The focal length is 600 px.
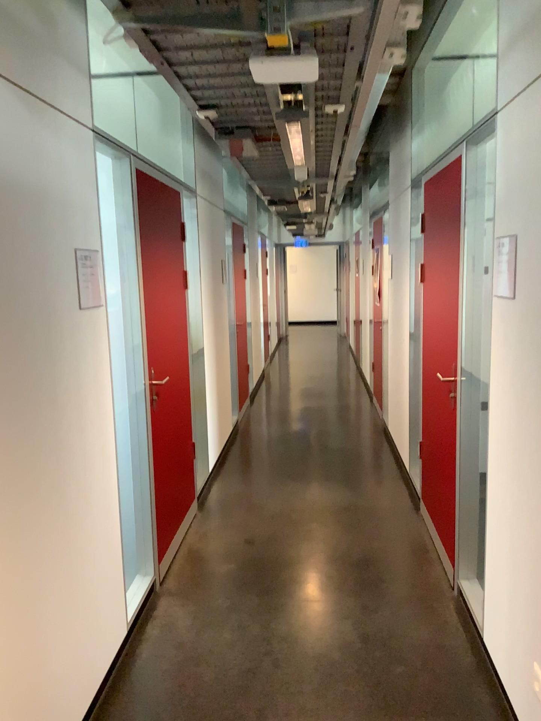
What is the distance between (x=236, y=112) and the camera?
265 cm

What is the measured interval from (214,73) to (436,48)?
7.88 feet

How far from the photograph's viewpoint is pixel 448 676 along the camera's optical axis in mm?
2377

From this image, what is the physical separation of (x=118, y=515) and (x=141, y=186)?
1592 mm

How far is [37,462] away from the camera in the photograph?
1773mm

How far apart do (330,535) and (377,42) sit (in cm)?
271

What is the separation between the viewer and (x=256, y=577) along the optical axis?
3.17 metres

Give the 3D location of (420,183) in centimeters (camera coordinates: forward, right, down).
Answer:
(384, 96, -108)

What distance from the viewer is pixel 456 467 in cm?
293

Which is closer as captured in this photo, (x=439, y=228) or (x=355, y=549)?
(x=439, y=228)

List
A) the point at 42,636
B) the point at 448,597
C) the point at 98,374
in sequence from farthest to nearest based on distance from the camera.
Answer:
1. the point at 448,597
2. the point at 98,374
3. the point at 42,636

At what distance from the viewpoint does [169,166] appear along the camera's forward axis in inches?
147

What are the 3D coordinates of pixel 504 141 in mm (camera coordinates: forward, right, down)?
(2045, 800, -721)

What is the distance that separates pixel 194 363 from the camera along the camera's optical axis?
4086 mm

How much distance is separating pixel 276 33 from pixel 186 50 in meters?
0.40

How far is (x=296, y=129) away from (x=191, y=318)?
1.47m

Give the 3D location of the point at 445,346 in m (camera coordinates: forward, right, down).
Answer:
(3.09, 0.91, -0.03)

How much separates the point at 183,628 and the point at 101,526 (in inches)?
30.6

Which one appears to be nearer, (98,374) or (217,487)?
(98,374)

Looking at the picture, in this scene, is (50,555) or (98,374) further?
(98,374)

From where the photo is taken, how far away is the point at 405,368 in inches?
172

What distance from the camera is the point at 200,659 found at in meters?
2.52

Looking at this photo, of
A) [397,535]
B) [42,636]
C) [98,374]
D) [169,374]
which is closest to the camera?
[42,636]
